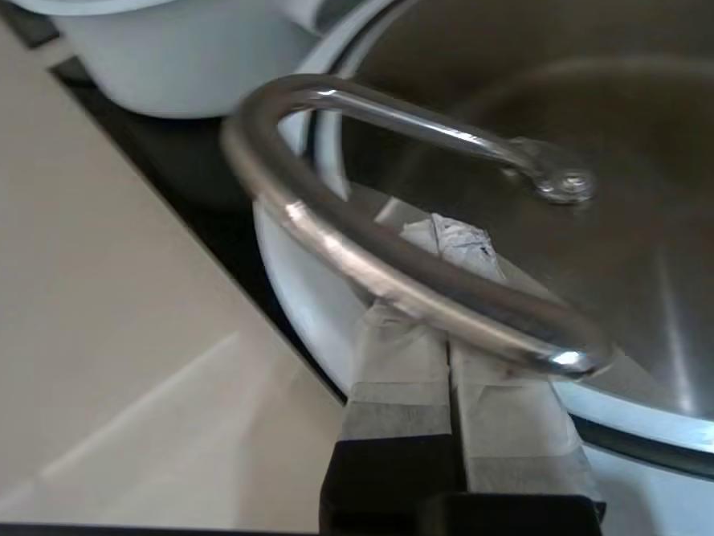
Depth-wise, of the spot at 667,60 and the spot at 321,396, the nearer is the spot at 321,396.
Of the spot at 269,12 and the spot at 63,501, the one with the larger depth is the spot at 269,12.
Looking through the camera, the spot at 59,224 is about 42.2 cm away.
The real-world distance between the spot at 59,224 and the spot at 269,12 is approximately 23.5 cm.
